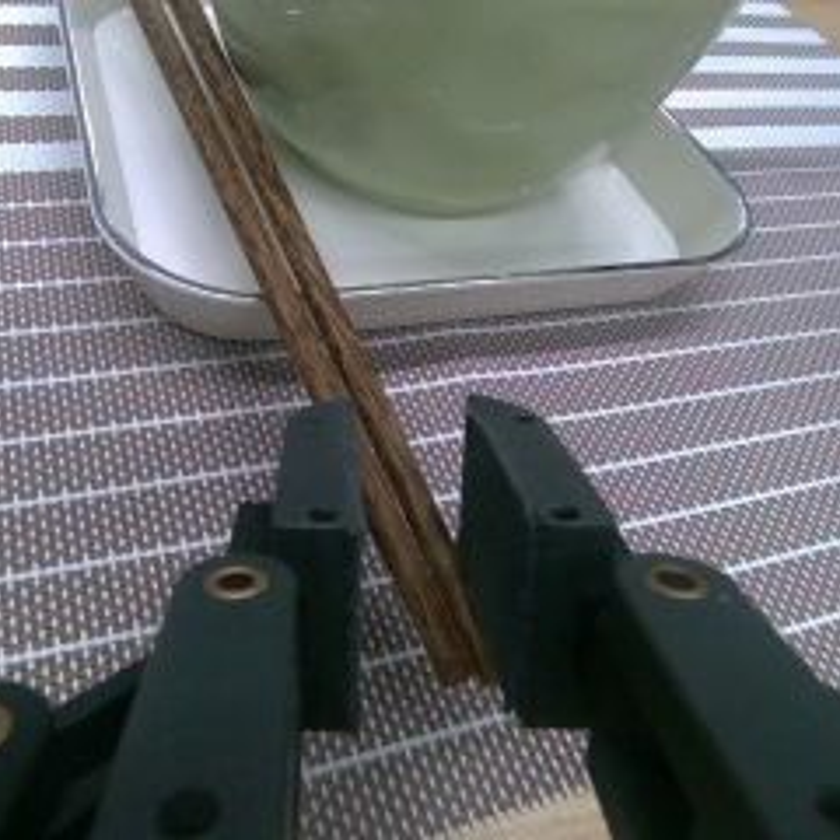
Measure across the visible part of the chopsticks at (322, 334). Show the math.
Physical span ~ 1.1 cm
Edges: (289, 350), (350, 322)
Apparent span = sqrt((350 - 289)**2 + (350 - 322)**2) = 67 px
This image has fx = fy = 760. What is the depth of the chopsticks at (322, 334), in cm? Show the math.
Depth = focal length * physical span / apparent span = 760 * 1.1 / 67 = 12.5 cm
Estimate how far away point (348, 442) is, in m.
0.091
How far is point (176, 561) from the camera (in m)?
0.123
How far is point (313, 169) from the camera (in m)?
0.183
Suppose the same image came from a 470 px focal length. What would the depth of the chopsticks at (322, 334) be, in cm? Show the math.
Depth = focal length * physical span / apparent span = 470 * 1.1 / 67 = 7.7 cm
